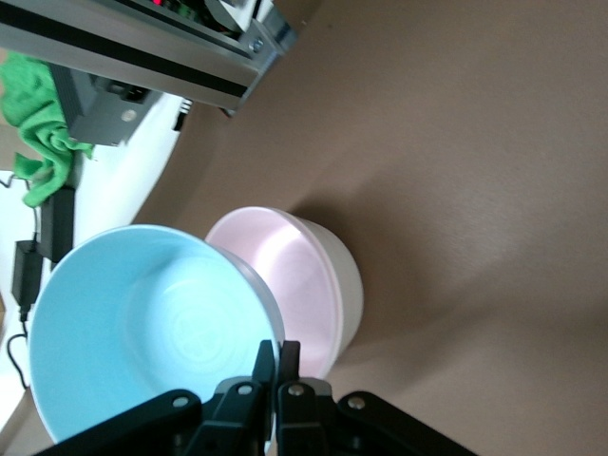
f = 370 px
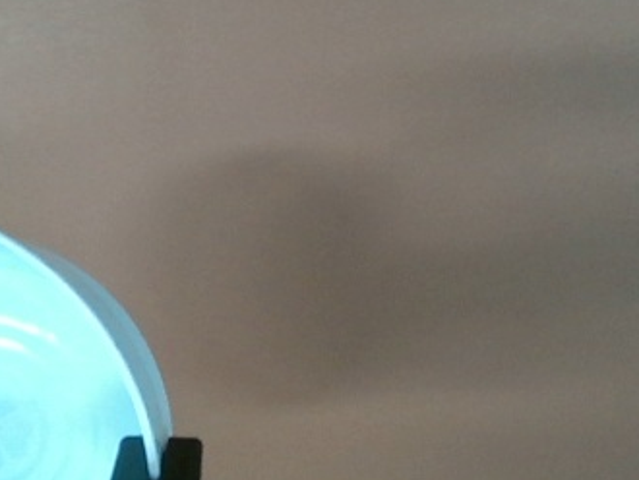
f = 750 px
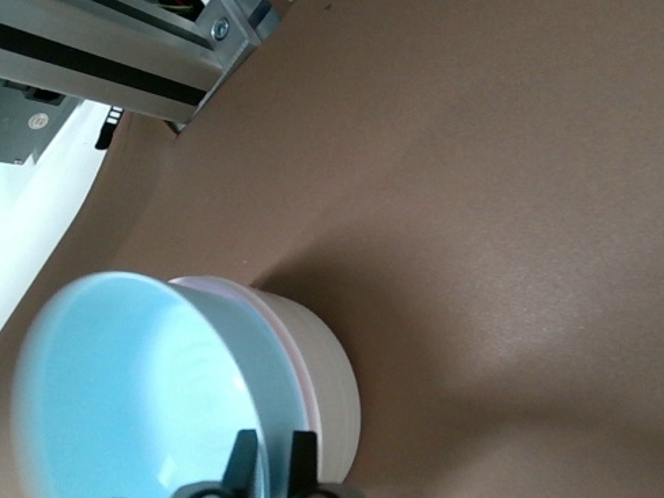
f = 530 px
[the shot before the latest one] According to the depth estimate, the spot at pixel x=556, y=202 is 36 cm from the camera.
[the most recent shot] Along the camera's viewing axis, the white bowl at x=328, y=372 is 20 cm out.
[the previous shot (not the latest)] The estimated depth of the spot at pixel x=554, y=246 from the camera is 36 cm.
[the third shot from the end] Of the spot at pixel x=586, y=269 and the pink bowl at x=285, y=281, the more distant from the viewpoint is the pink bowl at x=285, y=281.
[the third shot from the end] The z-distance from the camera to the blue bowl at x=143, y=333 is 20 cm.
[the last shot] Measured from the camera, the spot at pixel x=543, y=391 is 19 cm away.
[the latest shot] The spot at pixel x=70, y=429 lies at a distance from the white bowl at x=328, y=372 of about 10 cm.
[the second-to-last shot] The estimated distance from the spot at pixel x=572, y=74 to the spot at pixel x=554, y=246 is 8 cm.
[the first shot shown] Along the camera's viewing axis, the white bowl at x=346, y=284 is 22 cm out.
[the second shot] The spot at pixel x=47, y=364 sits 19 cm from the camera.
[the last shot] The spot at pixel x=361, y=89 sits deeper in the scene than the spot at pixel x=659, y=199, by 7 cm.
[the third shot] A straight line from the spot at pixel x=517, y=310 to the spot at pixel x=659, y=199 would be 6 cm long.
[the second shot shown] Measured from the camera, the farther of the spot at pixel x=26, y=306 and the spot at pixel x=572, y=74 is the spot at pixel x=572, y=74.
